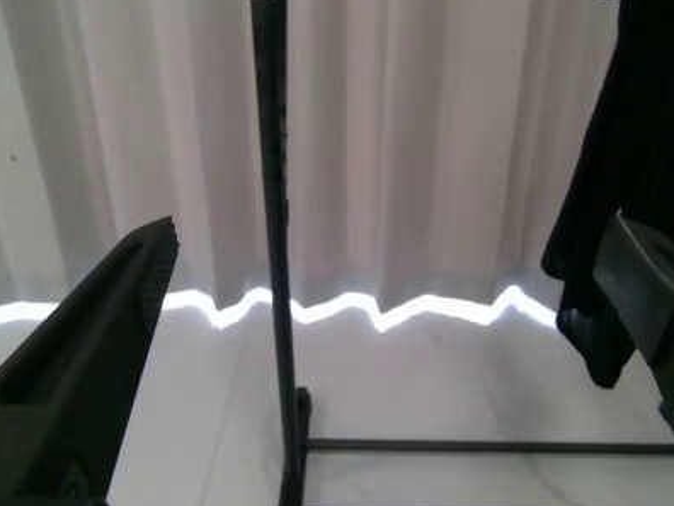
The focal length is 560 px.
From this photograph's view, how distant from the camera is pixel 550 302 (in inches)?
51.57

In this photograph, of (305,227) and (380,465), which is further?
(305,227)

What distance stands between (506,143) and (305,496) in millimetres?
790

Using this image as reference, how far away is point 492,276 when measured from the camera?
4.318 ft

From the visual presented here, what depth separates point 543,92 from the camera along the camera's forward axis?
109.5cm

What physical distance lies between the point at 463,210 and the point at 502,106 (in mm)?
248

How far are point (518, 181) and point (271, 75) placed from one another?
77.4cm

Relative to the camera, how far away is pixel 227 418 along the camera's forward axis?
105.0 centimetres

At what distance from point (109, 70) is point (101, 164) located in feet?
0.695

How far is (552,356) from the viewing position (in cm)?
117.8

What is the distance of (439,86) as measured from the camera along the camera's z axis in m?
1.099

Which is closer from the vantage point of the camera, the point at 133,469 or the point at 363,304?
the point at 133,469

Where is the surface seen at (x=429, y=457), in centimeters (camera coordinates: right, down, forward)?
(16.8, 36.9, 99.4)

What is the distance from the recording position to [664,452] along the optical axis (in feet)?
3.243

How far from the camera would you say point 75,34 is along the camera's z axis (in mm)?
1056

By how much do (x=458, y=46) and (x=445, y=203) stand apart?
1.127ft

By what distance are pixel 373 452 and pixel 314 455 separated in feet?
0.356

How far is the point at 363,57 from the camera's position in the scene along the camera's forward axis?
1075 mm

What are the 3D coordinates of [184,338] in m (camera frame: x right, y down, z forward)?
(-0.331, 0.186, 1.210)

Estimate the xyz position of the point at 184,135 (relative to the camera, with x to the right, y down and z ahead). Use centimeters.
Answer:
(-31.9, -24.7, 116.4)
